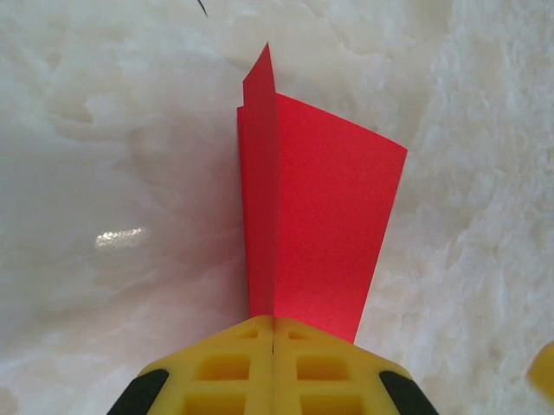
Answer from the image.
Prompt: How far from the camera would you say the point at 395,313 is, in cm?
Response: 20.8 cm.

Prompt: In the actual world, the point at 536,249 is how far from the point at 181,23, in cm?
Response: 36.3 cm.

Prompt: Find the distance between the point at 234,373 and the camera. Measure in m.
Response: 0.072 m.

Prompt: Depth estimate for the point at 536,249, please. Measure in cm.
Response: 32.3 cm.

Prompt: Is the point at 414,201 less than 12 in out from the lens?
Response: Yes.

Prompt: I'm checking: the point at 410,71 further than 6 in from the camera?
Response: Yes.

